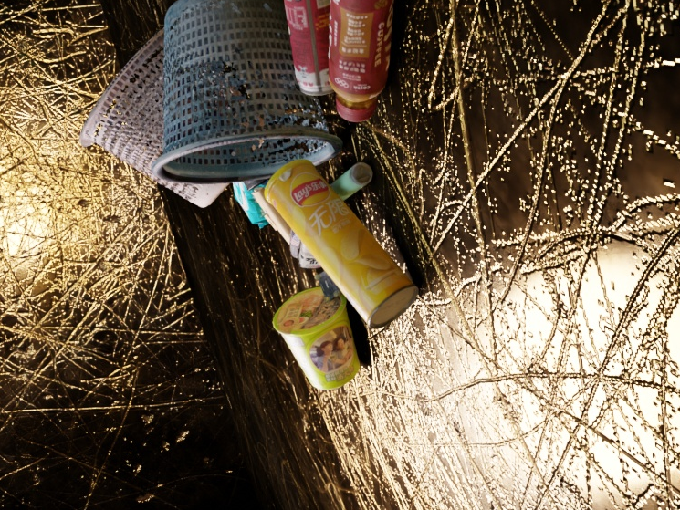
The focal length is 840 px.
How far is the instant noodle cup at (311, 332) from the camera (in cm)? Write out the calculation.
Opposite edges: (296, 293), (352, 379)
Actual size across the view ≈ 15.0 cm
Size in the image = sqrt((352 - 296)^2 + (379 - 293)^2) = 103 px
Distance = focal length * actual size / size in the image = 840 * 15.0 / 103 = 122.3 cm
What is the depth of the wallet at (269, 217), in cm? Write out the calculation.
Opposite edges: (253, 188), (290, 243)
Actual size across the view ≈ 10.6 cm
Size in the image = sqrt((290 - 253)^2 + (243 - 188)^2) = 66 px
Distance = focal length * actual size / size in the image = 840 * 10.6 / 66 = 134.9 cm
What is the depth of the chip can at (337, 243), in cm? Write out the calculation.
Opposite edges: (279, 168), (400, 314)
Actual size across the view ≈ 21.8 cm
Size in the image = sqrt((400 - 279)^2 + (314 - 168)^2) = 190 px
Distance = focal length * actual size / size in the image = 840 * 21.8 / 190 = 96.4 cm
